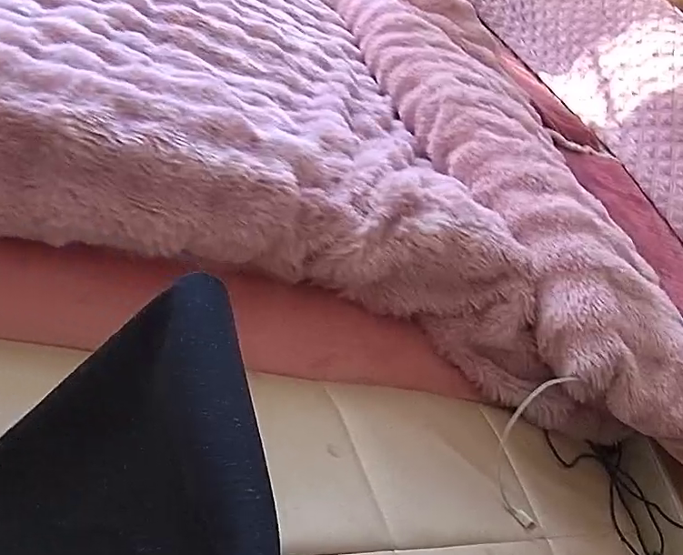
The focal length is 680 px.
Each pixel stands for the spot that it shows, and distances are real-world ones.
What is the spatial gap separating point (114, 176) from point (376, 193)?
0.248 m

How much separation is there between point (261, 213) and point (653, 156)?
128.3 centimetres

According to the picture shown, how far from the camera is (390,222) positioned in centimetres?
60.7

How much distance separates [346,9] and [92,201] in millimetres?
955

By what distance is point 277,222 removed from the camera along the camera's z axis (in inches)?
21.27

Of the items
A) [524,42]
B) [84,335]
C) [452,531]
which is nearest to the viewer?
[84,335]

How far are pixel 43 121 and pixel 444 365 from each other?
16.91 inches

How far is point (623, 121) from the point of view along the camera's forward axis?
5.170 ft

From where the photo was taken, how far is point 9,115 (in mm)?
402

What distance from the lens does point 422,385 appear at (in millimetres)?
624

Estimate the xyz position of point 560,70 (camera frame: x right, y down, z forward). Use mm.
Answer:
(606, -589, 1754)

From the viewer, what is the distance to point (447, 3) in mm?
1223

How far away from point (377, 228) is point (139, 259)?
0.688 ft

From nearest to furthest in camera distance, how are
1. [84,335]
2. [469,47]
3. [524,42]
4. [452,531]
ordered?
[84,335]
[452,531]
[469,47]
[524,42]

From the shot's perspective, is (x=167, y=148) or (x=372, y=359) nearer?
(x=167, y=148)

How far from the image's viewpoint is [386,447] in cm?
52.9

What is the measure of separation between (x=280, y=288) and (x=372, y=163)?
165mm

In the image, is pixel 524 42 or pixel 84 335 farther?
pixel 524 42

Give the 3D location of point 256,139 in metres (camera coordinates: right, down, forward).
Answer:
(-0.069, -0.118, 0.565)

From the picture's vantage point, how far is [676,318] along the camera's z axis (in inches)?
26.22

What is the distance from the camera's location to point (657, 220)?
4.465ft

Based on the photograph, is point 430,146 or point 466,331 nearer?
point 466,331

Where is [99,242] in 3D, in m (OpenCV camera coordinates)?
(-0.169, -0.029, 0.460)
